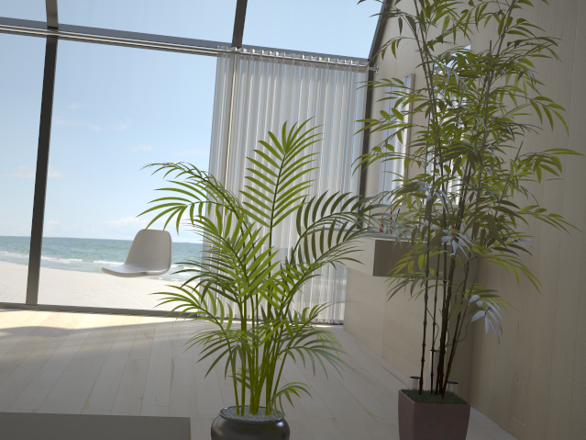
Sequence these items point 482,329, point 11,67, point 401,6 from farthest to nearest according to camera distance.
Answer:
point 11,67 → point 401,6 → point 482,329

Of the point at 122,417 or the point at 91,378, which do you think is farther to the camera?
the point at 91,378

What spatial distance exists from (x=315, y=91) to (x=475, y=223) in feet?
12.5

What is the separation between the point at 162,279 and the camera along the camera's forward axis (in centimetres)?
1649

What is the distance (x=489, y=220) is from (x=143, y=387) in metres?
2.08

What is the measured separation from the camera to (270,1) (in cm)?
1650

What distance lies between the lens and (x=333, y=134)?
640cm

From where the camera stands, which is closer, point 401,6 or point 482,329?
point 482,329

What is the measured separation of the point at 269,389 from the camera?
2659 mm

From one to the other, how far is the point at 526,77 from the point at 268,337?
4.28 ft

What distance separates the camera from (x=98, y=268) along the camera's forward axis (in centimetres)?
1628

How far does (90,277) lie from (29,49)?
4558 millimetres

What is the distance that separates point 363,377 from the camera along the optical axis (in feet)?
14.7

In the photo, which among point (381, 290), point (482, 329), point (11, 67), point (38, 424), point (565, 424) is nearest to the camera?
point (565, 424)

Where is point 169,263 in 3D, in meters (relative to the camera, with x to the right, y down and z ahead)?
(-0.89, 0.31, 5.88)

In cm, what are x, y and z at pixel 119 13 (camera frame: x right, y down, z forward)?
(-343, -410, 1624)

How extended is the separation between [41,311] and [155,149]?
1054 cm

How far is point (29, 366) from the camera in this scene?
4178 mm

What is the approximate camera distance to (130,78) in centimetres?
1631

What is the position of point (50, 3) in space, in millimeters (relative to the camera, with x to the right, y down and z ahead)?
(-1767, -1583, 6005)

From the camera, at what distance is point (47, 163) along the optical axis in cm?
618

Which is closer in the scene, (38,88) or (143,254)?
(143,254)

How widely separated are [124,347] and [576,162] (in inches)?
116
